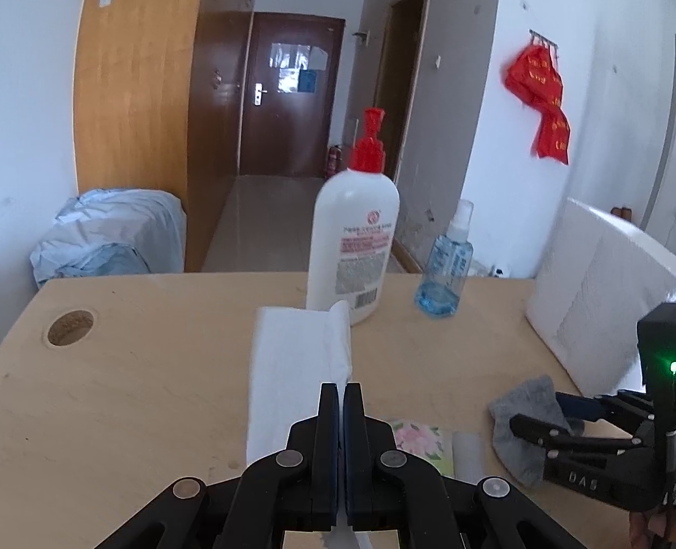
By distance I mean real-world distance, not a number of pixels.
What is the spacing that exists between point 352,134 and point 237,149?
1292mm

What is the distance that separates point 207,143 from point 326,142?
2283 millimetres

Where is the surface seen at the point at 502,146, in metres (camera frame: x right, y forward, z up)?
(0.798, 1.388, 0.647)

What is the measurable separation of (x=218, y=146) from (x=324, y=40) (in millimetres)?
2130

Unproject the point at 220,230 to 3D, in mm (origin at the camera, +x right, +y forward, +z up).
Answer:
(-850, 2280, 328)

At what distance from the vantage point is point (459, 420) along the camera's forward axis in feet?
0.75

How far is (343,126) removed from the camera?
3.65 metres

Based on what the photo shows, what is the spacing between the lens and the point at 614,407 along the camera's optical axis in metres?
0.17

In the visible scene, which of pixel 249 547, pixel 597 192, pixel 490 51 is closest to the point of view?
pixel 249 547

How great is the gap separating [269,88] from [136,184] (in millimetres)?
2636

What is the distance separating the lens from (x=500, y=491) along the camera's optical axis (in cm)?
5.8

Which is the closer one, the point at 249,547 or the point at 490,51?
the point at 249,547

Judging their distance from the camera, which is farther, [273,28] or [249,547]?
[273,28]

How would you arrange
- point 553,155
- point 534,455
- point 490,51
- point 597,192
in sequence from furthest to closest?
1. point 597,192
2. point 553,155
3. point 490,51
4. point 534,455

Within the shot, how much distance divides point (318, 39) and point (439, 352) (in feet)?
12.89

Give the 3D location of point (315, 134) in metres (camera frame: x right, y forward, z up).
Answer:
(-0.266, 3.658, 1.658)

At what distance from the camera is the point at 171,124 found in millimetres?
1177

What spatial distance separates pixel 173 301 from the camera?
1.040ft

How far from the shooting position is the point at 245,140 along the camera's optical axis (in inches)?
138.66

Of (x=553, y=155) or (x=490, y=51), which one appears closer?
(x=490, y=51)

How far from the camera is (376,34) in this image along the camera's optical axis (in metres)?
2.51

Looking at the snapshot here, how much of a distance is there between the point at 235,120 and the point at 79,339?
3237 millimetres

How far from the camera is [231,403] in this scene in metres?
0.22
